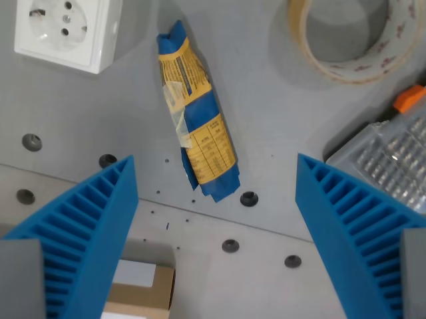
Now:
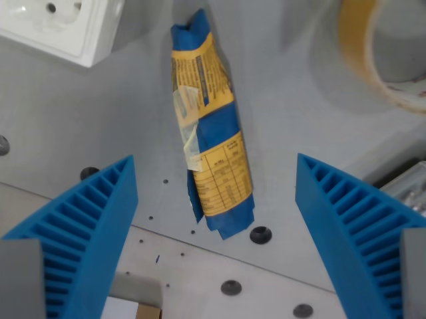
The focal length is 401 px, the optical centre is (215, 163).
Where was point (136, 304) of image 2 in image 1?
[154, 265]
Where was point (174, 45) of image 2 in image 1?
[159, 50]
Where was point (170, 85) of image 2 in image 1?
[160, 81]
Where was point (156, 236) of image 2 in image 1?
[164, 207]
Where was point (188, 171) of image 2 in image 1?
[181, 148]
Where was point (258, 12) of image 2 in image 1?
[223, 18]
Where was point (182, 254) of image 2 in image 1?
[187, 220]
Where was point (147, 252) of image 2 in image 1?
[158, 221]
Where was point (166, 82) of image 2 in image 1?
[158, 80]
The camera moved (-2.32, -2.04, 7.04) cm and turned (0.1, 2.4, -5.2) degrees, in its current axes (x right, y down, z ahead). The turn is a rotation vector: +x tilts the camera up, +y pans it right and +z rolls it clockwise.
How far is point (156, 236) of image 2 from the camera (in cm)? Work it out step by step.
In image 1: (164, 207)
Lens distortion: small
Corrected for the turn = (164, 207) rotated by (-0.1, -2.4, 5.2) degrees = (143, 202)
Disparity in y = 202 - 236 = -34 px
Pixels from centre = 202 - 163 = 39 px
Depth = (focal length * move down - pixels from centre * move ahead) / disparity = (401 * (-2.04) - 39 * 7.04) / (-34) = (-818.04 - 274.56) / (-34) = -1092.6 / (-34) = 32.1 cm
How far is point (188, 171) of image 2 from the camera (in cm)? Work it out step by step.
In image 1: (181, 148)
Lens distortion: small
Corrected for the turn = (181, 148) rotated by (-0.1, -2.4, 5.2) degrees = (166, 145)
Disparity in y = 145 - 171 = -26 px
Pixels from centre = 145 - 163 = -18 px
Depth = (focal length * move down - pixels from centre * move ahead) / disparity = (401 * (-2.04) - (-18) * 7.04) / (-26) = (-818.04 - (-126.72)) / (-26) = -691.32 / (-26) = 26.6 cm
